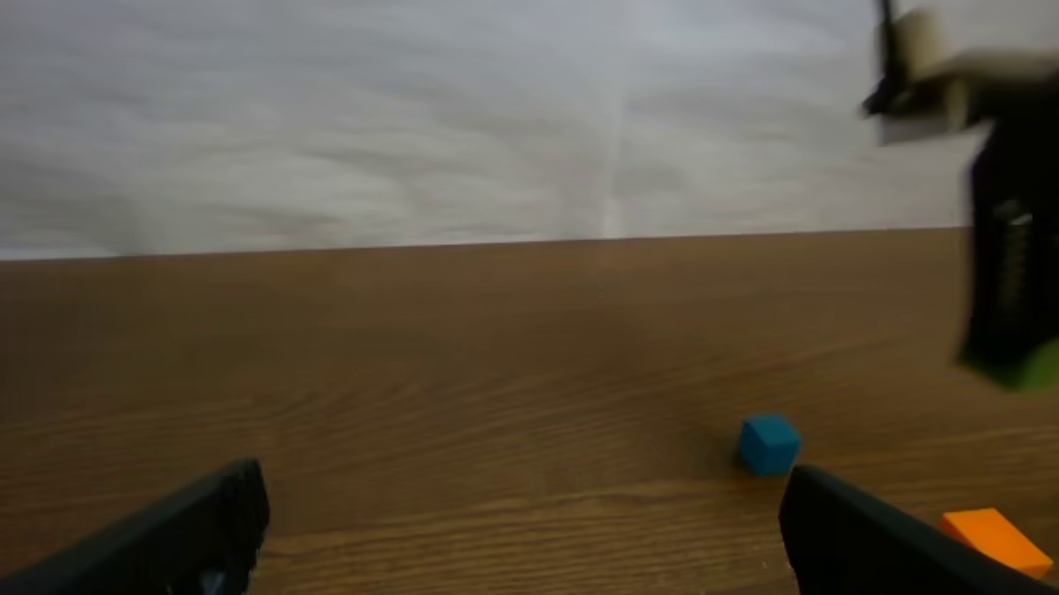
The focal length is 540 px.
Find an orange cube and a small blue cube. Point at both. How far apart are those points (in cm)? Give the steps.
Orange cube: at (980, 528), depth ≈ 23.1 cm
Small blue cube: at (770, 440), depth ≈ 33.6 cm
Difference across the image ≈ 4.3 cm
Depth difference = 33.6 - 23.1 = 10.5 cm
Distance = sqrt(difference across the image^2 + depth difference^2) = sqrt(4.3^2 + 10.5^2) = 11.3 cm
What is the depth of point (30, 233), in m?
0.547
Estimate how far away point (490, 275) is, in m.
0.585
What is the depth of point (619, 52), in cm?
58.2
